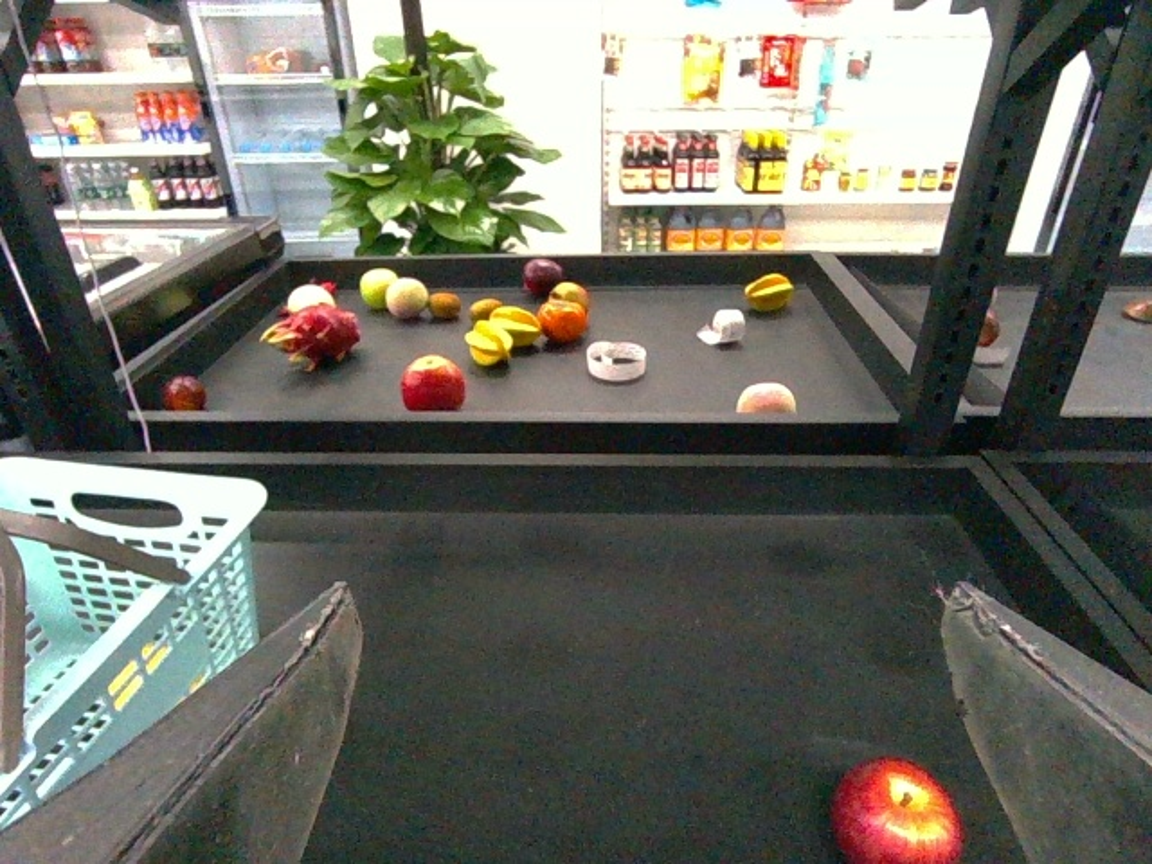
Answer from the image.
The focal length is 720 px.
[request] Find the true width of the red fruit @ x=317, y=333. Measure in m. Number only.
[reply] 0.087
